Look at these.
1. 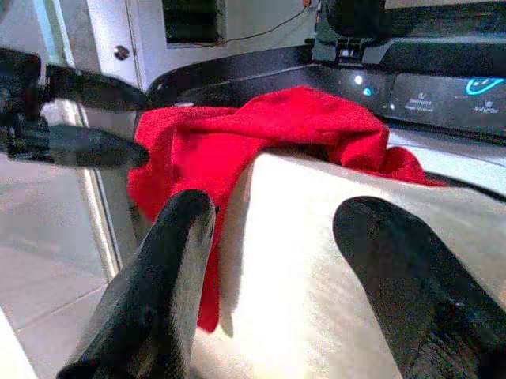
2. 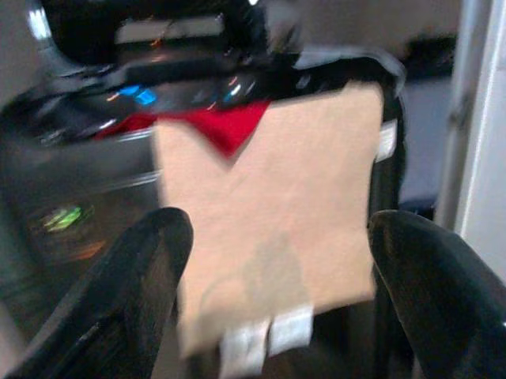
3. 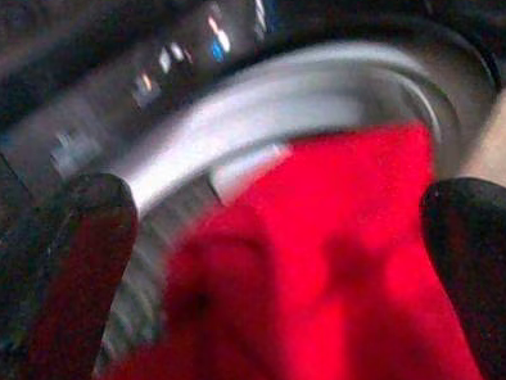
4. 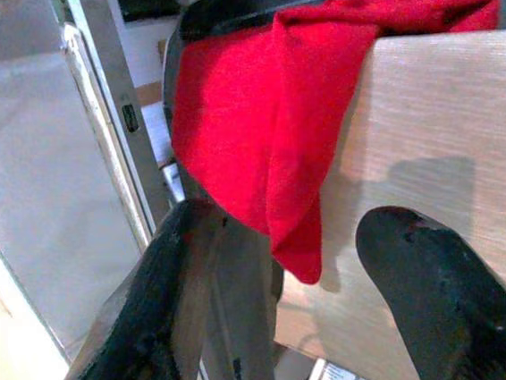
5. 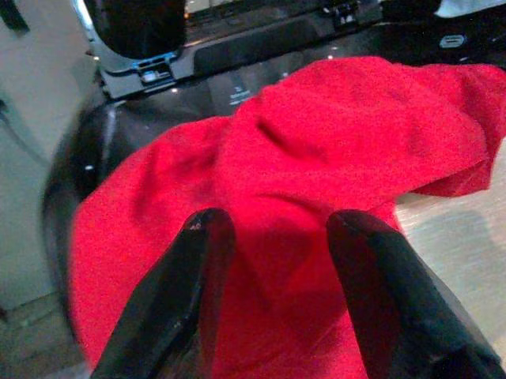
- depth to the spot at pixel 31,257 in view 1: 40.7 centimetres
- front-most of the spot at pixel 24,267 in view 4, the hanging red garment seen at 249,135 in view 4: The hanging red garment seen at 249,135 in view 4
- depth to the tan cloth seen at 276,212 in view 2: 35.1 centimetres
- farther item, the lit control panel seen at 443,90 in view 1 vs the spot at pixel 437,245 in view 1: The lit control panel seen at 443,90 in view 1
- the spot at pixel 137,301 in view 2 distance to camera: 6.4 centimetres
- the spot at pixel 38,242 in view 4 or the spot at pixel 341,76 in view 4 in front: The spot at pixel 341,76 in view 4
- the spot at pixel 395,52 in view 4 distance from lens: 18.9 centimetres
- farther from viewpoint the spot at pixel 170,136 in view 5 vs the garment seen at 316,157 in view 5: The spot at pixel 170,136 in view 5
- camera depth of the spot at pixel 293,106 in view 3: 61.4 centimetres
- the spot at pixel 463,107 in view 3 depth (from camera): 43.1 centimetres
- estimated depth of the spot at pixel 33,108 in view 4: 32.2 centimetres
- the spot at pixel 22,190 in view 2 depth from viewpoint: 28.3 centimetres
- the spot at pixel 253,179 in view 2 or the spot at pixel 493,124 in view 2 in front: The spot at pixel 253,179 in view 2
